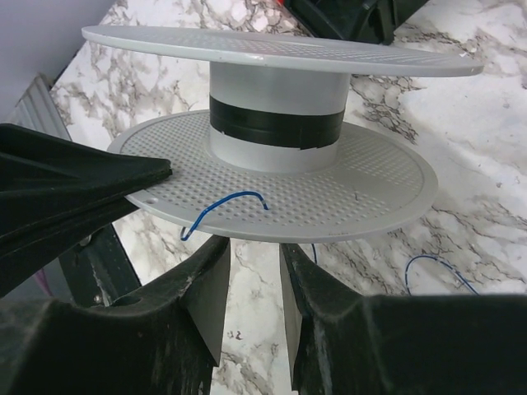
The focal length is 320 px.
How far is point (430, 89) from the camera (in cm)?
32.0
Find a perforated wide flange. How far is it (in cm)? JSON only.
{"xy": [405, 62], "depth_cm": 10.9}
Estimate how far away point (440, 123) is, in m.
0.31
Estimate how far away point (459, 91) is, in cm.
30.9
